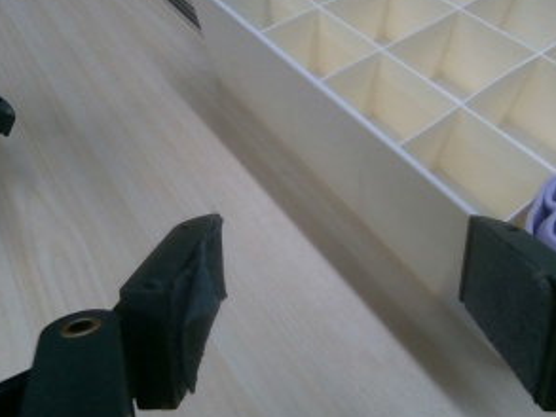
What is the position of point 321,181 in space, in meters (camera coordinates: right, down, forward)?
(0.026, -0.016, 0.237)

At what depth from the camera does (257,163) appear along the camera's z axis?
251 millimetres

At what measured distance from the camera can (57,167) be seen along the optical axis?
0.870ft

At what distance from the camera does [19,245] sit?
0.773ft

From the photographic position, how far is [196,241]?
0.086m

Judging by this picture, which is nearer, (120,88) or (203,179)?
(203,179)

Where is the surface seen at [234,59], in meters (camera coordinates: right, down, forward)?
(-0.025, -0.085, 0.240)

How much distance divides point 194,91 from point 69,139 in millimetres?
87

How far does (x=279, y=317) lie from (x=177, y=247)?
0.123m

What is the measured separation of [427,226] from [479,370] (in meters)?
0.073

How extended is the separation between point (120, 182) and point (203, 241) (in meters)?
0.185

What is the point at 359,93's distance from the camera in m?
0.240

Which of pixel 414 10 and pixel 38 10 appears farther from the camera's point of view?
pixel 38 10

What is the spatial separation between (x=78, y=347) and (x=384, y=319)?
0.155 m

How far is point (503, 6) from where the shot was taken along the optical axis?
0.268m

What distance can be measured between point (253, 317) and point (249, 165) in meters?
0.094

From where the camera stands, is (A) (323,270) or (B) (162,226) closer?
(A) (323,270)

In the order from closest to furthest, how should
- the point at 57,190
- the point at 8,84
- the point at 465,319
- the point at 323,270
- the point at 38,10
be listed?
the point at 465,319
the point at 323,270
the point at 57,190
the point at 8,84
the point at 38,10

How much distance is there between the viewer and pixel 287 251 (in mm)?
217

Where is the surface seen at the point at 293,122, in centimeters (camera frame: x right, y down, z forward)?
(0.8, -4.6, 21.9)

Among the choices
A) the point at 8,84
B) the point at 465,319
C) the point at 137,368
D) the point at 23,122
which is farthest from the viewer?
the point at 8,84

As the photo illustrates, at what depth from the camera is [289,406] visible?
0.175 meters

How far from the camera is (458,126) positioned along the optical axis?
20.2cm
